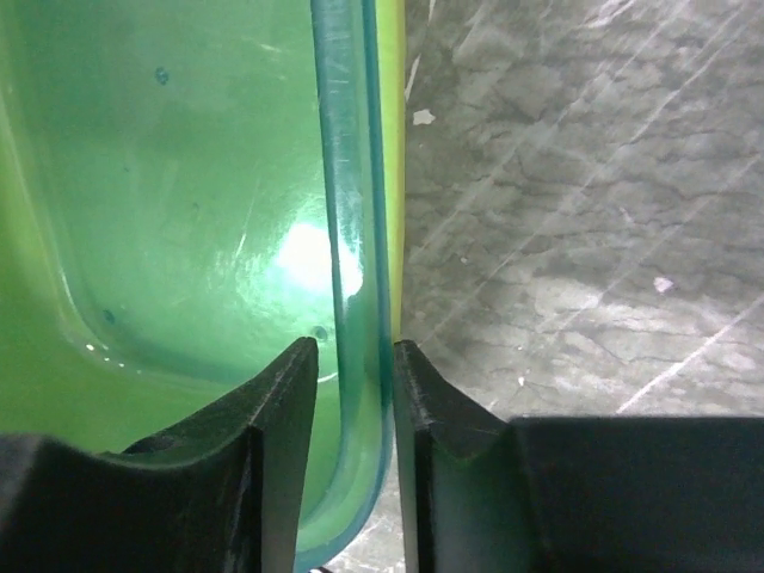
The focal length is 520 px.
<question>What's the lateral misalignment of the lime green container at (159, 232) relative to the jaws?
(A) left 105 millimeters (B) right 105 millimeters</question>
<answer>A</answer>
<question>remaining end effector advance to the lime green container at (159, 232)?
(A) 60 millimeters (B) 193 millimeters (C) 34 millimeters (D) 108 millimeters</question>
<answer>D</answer>
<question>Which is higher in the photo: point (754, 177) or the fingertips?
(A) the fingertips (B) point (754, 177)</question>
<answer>B</answer>
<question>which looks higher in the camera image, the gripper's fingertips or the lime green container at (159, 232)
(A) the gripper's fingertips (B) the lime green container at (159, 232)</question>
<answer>B</answer>
